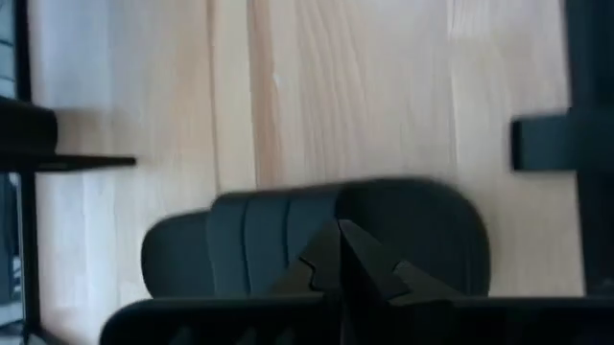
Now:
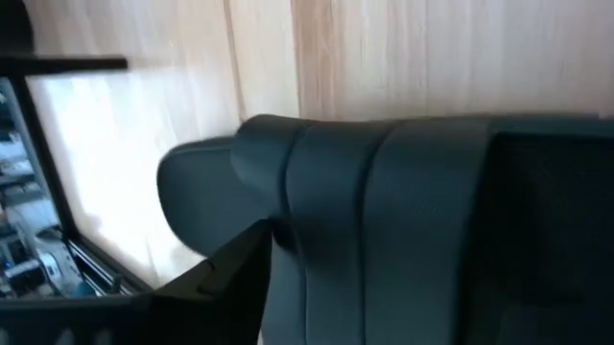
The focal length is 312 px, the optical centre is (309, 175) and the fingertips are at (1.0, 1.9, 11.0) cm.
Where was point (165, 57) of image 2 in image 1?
[166, 156]
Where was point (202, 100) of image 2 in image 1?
[190, 184]
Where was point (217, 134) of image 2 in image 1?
[198, 207]
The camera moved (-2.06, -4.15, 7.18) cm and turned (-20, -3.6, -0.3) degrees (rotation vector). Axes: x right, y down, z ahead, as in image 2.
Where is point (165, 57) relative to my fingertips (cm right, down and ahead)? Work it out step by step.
In image 1: (166, 156)
Lens distortion: small
With the camera's turn undone = (166, 156) rotated by (20, 3.6, 0.3) degrees = (178, 41)
Parallax in y = 41 - 57 = -16 px
Pixels from centre = 41 - 175 = -134 px
Depth = (focal length × move down - pixels from centre × move ahead) / parallax = (312 × (-4.15) - (-134) × 7.18) / (-16) = (-1294.8 - (-962.12)) / (-16) = -332.68 / (-16) = 20.8 cm
Right of the camera = (x - centre x) × depth / focal length = (165 - 309) × 20.8 / 312 = -9.6 cm
Down from the camera = (y - centre y) × depth / focal length = (57 - 175) × 20.8 / 312 = -7.9 cm
Offset = (right, down, depth) - fingertips = (-9.6, -7.9, 20.8) - (1.0, 1.9, 11.0) = (-10.6, -9.8, 9.8) cm
Would closing now pinch that exact spot? no
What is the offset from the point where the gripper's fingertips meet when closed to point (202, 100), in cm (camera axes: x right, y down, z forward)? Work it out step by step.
In image 1: (190, 184)
Lens distortion: small
With the camera's turn undone = (190, 184) rotated by (20, 3.6, 0.3) degrees = (207, 72)
Parallax in y = 72 - 100 = -28 px
Pixels from centre = 72 - 175 = -103 px
Depth = (focal length × move down - pixels from centre × move ahead) / parallax = (312 × (-4.15) - (-103) × 7.18) / (-28) = (-1294.8 - (-739.54)) / (-28) = -555.26 / (-28) = 19.8 cm
Right of the camera = (x - centre x) × depth / focal length = (202 - 309) × 19.8 / 312 = -6.8 cm
Down from the camera = (y - centre y) × depth / focal length = (100 - 175) × 19.8 / 312 = -4.8 cm
Offset = (right, down, depth) - fingertips = (-6.8, -4.8, 19.8) - (1.0, 1.9, 11.0) = (-7.8, -6.7, 8.8) cm
Would closing now pinch that exact spot? no
